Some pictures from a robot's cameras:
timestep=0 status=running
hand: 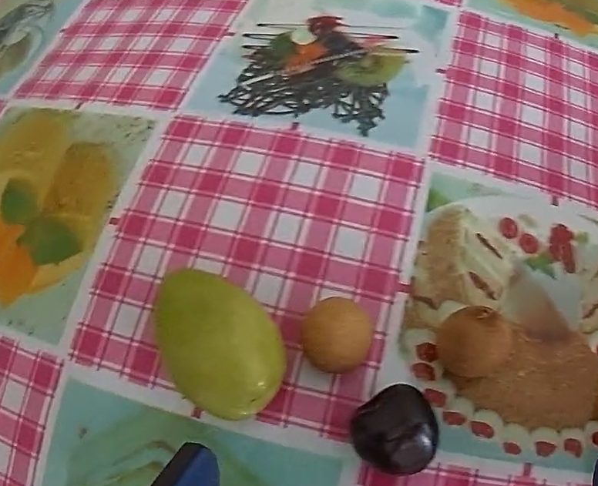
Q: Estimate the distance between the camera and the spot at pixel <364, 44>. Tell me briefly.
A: Close to 0.238 m.
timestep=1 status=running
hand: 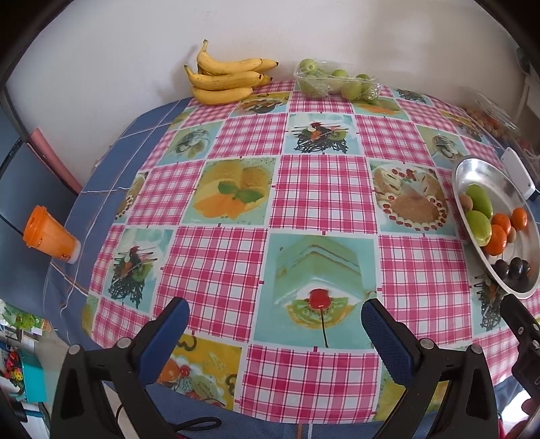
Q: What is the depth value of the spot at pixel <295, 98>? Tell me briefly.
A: 0.372 m, roughly.
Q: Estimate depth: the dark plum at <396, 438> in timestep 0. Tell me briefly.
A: Estimated at 0.132 m.
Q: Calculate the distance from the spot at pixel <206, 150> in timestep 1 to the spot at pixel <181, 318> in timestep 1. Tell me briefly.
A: 0.307 m or so.
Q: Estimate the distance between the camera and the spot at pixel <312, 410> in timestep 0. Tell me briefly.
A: Somewhere near 0.158 m.
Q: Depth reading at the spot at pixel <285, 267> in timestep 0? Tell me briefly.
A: Maybe 0.183 m.
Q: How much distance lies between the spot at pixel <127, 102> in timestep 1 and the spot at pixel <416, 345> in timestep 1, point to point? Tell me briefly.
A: It comes to 0.903 m.
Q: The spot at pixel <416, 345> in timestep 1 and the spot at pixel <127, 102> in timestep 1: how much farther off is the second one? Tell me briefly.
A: Roughly 0.430 m.
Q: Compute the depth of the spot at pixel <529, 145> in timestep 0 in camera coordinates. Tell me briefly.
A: Depth: 0.206 m.
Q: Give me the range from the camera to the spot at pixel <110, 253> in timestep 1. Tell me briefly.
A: Around 0.256 m.
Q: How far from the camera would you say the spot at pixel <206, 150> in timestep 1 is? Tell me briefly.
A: 0.322 m.
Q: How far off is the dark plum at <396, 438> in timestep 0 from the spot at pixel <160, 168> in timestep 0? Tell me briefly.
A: Roughly 0.152 m in a straight line.
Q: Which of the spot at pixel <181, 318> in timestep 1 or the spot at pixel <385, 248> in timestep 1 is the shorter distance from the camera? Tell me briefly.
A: The spot at pixel <181, 318> in timestep 1 is in front.
